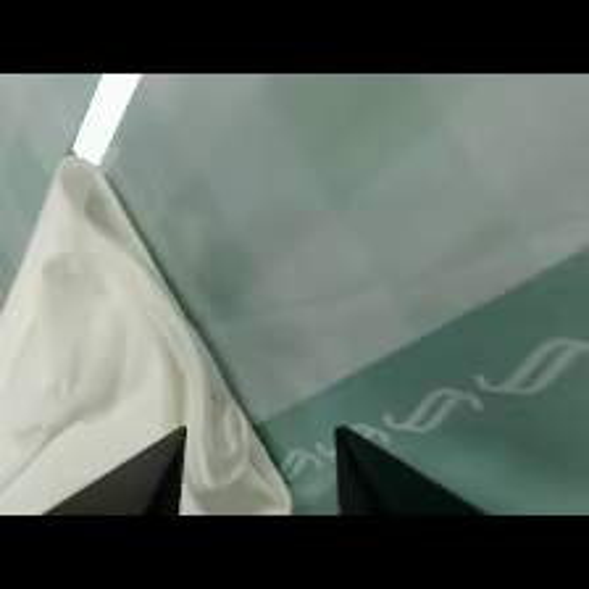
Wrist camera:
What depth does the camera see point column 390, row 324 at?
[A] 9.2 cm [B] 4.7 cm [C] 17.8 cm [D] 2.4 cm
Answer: C
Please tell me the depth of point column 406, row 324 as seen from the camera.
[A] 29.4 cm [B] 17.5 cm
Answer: B
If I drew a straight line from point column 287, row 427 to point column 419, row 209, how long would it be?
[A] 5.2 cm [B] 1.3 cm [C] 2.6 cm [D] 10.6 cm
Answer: D
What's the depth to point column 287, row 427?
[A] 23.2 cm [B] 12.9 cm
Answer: A
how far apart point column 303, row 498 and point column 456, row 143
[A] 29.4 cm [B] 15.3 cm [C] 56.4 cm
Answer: B
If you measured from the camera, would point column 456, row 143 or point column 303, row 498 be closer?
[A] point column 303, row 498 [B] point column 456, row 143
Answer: B
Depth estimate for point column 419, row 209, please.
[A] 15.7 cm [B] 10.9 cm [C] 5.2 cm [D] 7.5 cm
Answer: A
